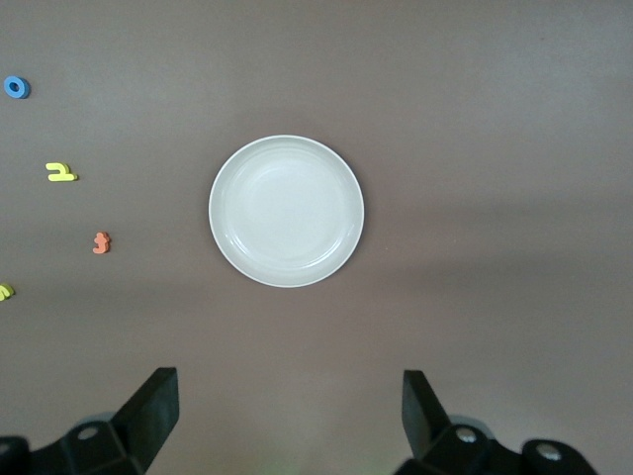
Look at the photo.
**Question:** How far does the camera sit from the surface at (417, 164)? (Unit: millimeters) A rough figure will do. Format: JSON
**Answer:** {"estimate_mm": 496}

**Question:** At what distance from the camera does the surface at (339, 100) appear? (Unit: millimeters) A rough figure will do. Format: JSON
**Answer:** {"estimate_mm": 475}

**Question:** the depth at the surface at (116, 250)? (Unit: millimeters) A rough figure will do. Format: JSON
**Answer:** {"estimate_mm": 530}

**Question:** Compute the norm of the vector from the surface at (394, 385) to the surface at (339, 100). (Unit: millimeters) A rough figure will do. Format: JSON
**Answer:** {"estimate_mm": 420}

